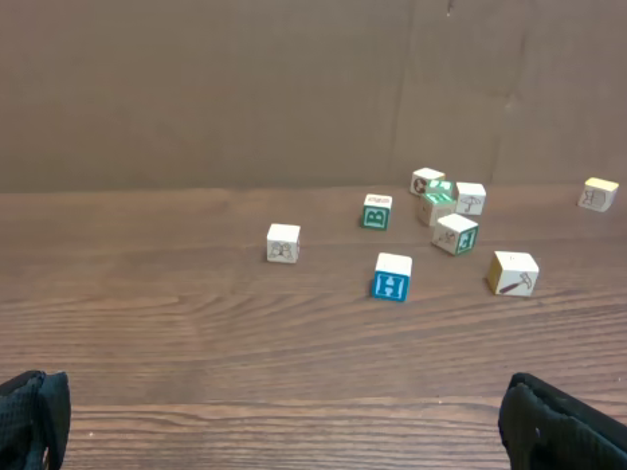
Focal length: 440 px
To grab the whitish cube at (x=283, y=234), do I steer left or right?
Right

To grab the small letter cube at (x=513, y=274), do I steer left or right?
Right

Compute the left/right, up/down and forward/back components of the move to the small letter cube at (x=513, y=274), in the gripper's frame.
Right 21.8 centimeters / down 12.3 centimeters / forward 26.5 centimeters

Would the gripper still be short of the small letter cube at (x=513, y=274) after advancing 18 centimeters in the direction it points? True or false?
True

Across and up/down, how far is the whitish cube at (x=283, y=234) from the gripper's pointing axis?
Right 1.4 centimeters / down 11.5 centimeters

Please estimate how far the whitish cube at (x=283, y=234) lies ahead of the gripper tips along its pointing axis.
33.2 centimeters

